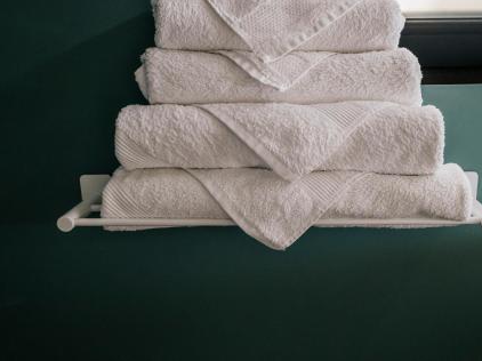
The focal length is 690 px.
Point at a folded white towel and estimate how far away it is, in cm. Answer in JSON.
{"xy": [283, 199], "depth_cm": 89.4}
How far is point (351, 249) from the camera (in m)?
1.111
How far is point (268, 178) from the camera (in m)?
0.910
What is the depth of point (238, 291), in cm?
112.9
